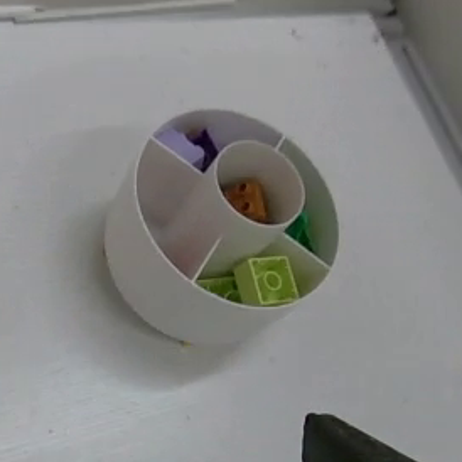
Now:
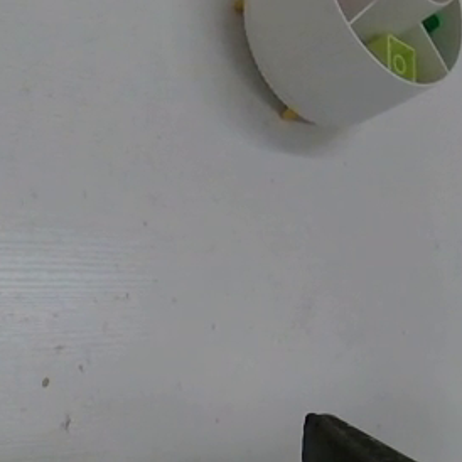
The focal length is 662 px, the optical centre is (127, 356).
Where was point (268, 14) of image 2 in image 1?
[124, 272]
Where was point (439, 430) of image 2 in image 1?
out of view
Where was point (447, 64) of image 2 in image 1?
[326, 261]
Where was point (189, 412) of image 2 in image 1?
out of view
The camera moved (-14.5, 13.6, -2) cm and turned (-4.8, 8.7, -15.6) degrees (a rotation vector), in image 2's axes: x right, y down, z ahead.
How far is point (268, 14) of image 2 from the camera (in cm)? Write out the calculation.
In image 1: (124, 272)
Lens distortion: small
Corrected for the turn = (124, 272) rotated by (4.8, -8.7, 15.6) degrees = (54, 203)
Disparity in x = 54 - 268 = -214 px
Pixels from centre = 54 - 127 = -73 px
Depth = (focal length * move right - pixels from centre * move ahead) / disparity = (662 * (-14.5) - (-73) * (-2)) / (-214) = (-9599 - 146) / (-214) = -9745 / (-214) = 45.5 cm
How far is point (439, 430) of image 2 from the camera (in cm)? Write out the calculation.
In image 1: out of view, so can't triangulate
Depth by eye ≈ 55.6 cm
